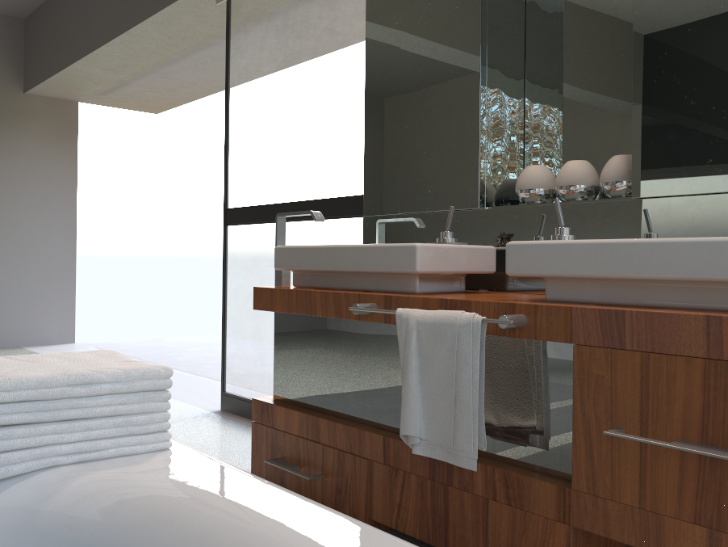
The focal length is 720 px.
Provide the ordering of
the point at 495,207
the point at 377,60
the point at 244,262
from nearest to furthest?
the point at 495,207
the point at 377,60
the point at 244,262

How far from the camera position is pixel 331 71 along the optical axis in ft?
18.3

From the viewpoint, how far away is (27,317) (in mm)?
6675

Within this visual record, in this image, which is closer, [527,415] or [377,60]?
[527,415]

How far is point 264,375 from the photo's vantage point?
9.02 meters

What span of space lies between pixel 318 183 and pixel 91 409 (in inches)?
184

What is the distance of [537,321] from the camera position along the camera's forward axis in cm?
164

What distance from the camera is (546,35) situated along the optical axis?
243 cm

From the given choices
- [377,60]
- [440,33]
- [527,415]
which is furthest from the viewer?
[377,60]

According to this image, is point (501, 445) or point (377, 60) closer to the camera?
point (501, 445)

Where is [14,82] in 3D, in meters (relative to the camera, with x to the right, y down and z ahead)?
(-3.17, -1.73, 6.56)

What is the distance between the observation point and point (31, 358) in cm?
121

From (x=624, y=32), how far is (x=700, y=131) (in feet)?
1.88

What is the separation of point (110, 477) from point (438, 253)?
4.20ft

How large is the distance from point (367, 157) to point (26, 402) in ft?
6.53

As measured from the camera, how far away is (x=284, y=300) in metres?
2.44

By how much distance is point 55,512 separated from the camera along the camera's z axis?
0.94 m

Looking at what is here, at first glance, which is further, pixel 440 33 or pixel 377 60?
pixel 377 60

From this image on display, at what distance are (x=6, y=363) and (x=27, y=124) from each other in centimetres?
622

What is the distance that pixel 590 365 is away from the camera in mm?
1530

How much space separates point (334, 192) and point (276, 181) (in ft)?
2.40

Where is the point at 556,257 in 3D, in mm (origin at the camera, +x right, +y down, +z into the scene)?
(452, -38, 1667)

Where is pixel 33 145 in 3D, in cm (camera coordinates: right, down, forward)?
(-305, -118, 667)
